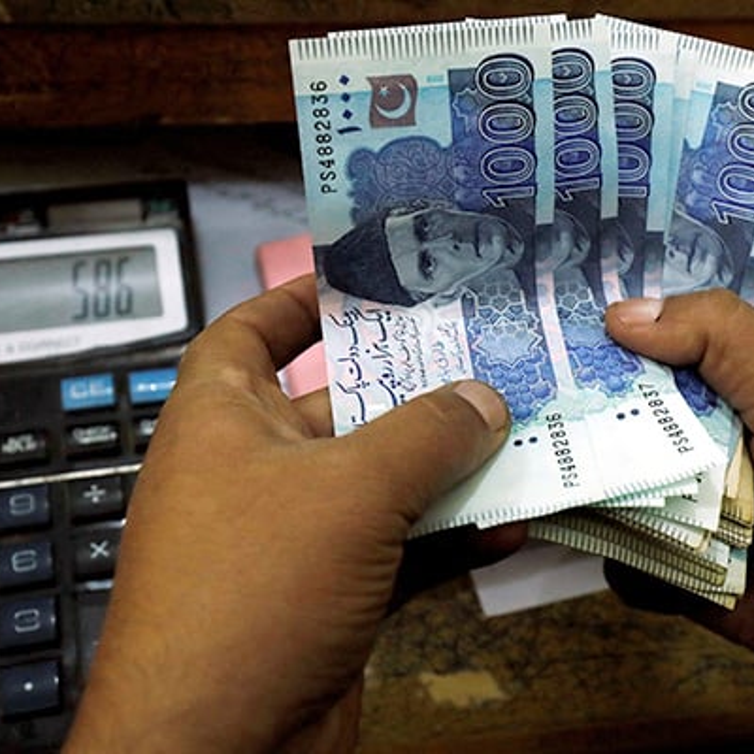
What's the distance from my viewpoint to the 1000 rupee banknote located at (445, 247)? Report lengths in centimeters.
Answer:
Roughly 50.2 centimeters from the viewpoint.
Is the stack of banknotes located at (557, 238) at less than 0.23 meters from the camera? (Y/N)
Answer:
N
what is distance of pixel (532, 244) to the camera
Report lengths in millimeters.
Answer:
Roughly 505 millimeters from the viewpoint.
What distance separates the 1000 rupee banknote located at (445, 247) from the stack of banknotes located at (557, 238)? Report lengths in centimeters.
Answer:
Just about 3.2 centimeters.
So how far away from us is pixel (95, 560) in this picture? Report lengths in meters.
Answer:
I'd estimate 0.511 meters.
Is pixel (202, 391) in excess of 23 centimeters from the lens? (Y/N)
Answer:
Y
